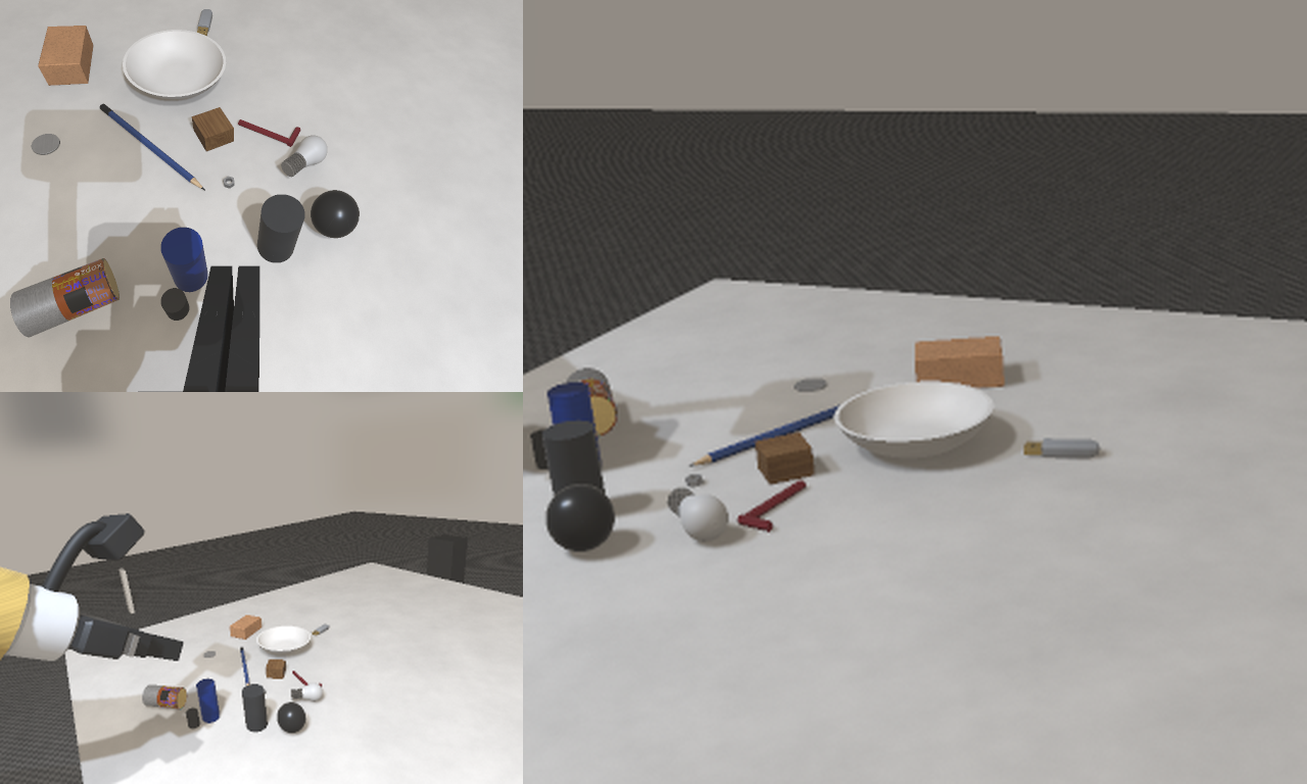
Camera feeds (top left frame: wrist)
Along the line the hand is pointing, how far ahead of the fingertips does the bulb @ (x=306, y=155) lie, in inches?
Roughly 8.3 inches

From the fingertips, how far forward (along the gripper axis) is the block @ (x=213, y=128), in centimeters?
Roughly 23.4 centimeters

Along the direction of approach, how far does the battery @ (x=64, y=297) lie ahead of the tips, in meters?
Roughly 0.087 meters

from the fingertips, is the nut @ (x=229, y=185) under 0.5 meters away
Yes

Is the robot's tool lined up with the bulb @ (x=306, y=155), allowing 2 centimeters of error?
No

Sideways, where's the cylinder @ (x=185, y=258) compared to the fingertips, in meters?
0.041 meters left

